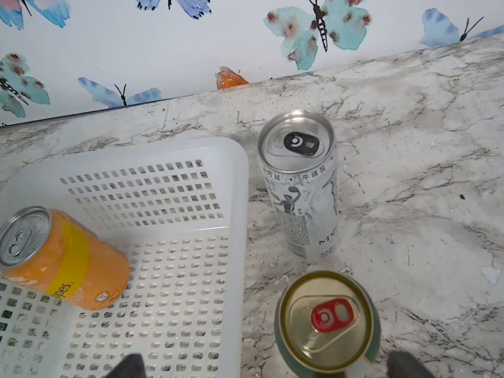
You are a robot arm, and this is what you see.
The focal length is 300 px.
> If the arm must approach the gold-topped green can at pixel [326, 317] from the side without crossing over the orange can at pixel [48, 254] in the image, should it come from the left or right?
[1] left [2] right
2
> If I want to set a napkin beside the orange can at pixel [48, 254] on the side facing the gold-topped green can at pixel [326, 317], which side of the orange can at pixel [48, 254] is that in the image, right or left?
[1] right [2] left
1
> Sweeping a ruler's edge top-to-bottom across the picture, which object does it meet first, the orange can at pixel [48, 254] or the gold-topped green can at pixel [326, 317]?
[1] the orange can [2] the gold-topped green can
1
